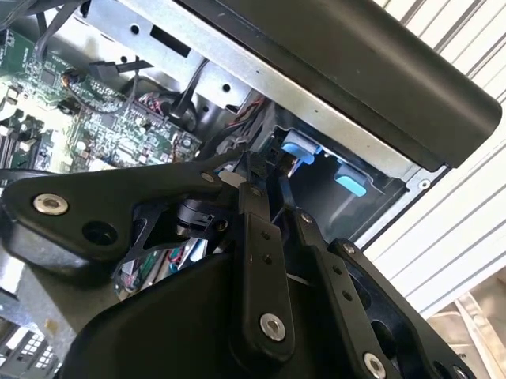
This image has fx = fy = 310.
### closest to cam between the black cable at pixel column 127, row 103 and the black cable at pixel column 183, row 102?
The black cable at pixel column 183, row 102.

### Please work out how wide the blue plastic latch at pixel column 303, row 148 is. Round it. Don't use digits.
One centimetre.

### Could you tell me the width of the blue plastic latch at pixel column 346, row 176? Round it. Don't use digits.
One centimetre.

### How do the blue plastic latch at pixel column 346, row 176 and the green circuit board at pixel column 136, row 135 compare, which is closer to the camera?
The blue plastic latch.

